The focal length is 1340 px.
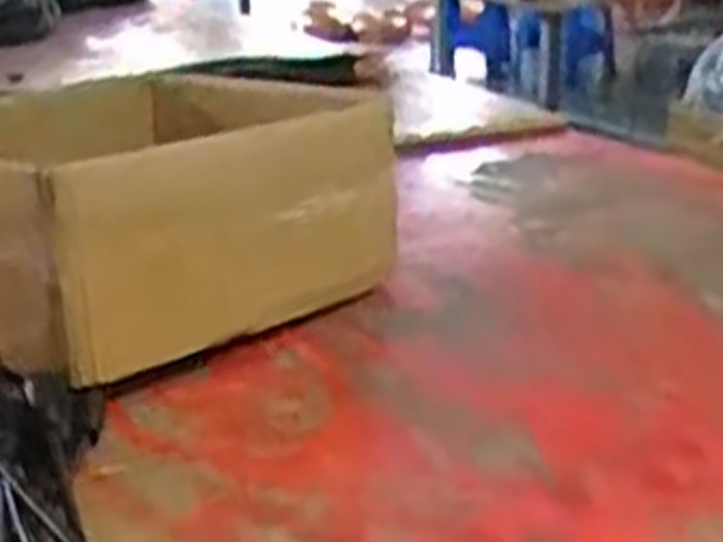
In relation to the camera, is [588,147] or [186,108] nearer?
[186,108]

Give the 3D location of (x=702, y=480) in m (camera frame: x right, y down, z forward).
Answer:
(0.209, 0.129, 0.826)

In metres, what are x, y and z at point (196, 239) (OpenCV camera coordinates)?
(-0.131, -0.025, 1.068)

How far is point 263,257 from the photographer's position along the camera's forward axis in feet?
3.70

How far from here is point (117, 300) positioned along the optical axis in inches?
40.82

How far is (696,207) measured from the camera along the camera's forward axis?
5.122ft

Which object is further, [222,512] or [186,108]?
[186,108]

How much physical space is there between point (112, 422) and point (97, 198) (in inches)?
6.63

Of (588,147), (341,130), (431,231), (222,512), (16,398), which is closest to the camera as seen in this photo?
(222,512)

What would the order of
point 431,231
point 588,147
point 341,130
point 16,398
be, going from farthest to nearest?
point 588,147, point 431,231, point 341,130, point 16,398

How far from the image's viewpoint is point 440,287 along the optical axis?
135.9 centimetres

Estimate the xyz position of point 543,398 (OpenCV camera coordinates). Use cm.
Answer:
(12.2, 8.6, 90.6)

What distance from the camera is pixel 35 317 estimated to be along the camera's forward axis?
1.09 meters

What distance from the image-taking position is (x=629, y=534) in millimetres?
762

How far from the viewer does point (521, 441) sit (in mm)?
842

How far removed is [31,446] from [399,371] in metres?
0.28

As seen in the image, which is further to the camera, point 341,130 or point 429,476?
point 341,130

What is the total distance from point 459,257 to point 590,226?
6.86 inches

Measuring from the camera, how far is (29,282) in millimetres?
1064

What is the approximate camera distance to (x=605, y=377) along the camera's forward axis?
3.072 ft

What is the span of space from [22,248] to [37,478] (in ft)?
0.72

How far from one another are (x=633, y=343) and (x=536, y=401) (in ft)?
0.47

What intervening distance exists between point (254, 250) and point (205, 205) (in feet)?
0.23
